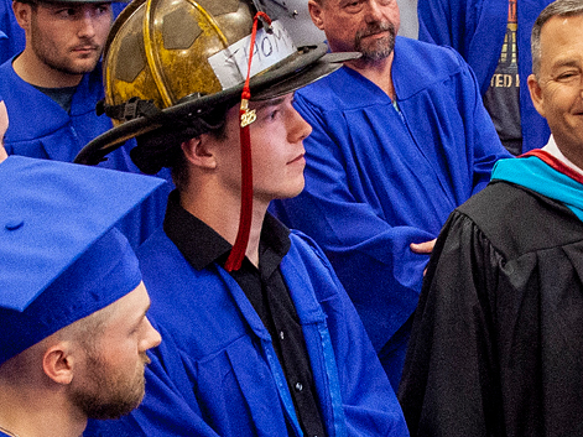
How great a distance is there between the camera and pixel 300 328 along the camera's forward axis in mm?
2298

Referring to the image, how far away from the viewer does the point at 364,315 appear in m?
3.31

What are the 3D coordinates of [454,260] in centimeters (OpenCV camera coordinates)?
(28, 7, 238)

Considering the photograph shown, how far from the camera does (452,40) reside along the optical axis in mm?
5299

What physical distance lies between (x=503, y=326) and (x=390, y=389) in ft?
0.74

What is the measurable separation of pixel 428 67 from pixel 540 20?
4.10 ft

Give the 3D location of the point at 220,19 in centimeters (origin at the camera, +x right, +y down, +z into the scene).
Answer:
(-11, -31, 228)

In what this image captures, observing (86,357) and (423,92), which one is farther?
(423,92)

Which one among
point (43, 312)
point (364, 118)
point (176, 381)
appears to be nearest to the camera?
point (43, 312)

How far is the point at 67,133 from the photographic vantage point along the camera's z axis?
3.81 m

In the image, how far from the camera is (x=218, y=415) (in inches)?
83.7

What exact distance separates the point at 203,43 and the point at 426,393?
2.26 ft

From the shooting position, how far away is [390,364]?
342 cm

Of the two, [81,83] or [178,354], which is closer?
[178,354]

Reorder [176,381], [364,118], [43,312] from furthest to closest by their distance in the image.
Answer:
1. [364,118]
2. [176,381]
3. [43,312]

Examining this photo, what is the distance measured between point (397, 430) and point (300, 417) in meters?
0.18

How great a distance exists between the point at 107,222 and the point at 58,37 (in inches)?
84.9

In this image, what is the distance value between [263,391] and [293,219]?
1.22 m

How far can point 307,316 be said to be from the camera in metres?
2.29

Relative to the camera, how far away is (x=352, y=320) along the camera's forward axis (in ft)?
7.85

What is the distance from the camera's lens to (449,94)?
376cm

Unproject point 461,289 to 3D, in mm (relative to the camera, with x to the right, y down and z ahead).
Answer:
(283, 118, 2357)

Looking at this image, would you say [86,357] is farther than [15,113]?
No
